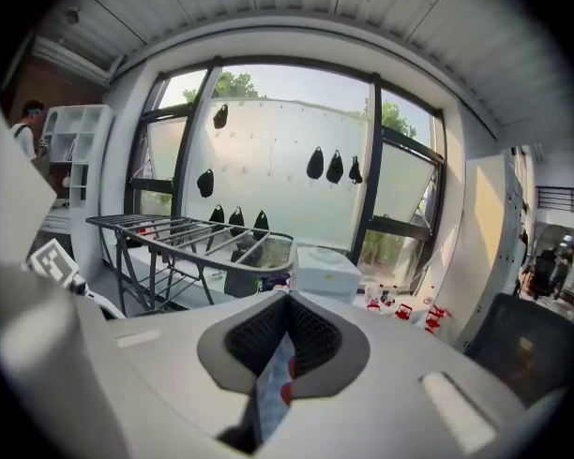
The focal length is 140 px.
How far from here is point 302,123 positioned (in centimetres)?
101.6

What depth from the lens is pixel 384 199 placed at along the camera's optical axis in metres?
1.093

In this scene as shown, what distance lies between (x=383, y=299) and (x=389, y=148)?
1326 mm

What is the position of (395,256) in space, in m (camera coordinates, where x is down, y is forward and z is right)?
(0.295, 1.267, 1.146)

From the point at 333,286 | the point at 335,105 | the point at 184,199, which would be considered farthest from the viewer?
the point at 184,199

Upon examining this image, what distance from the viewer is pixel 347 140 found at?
3.360ft

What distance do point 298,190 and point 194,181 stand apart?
98.1 centimetres

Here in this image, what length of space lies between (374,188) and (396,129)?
705 mm

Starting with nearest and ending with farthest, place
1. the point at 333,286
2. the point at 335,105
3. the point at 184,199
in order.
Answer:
the point at 333,286, the point at 335,105, the point at 184,199

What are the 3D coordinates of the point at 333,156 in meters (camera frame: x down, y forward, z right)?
(-0.606, 1.060, 0.387)

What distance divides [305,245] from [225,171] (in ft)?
3.144

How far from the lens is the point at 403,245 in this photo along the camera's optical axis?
1235mm

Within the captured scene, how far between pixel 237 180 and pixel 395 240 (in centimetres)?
161.9

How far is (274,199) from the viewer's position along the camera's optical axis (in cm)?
115.9

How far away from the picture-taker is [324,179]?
3.621 ft

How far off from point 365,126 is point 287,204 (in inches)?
39.67

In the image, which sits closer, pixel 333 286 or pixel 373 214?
pixel 333 286

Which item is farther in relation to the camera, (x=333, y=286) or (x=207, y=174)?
(x=207, y=174)

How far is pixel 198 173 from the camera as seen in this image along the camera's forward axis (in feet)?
3.755

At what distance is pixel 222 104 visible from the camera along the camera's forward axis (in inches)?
39.26

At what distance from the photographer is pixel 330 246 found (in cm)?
120.8

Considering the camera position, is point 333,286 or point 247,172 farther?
point 247,172

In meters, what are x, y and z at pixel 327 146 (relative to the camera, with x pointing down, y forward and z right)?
(-0.694, 1.046, 0.340)
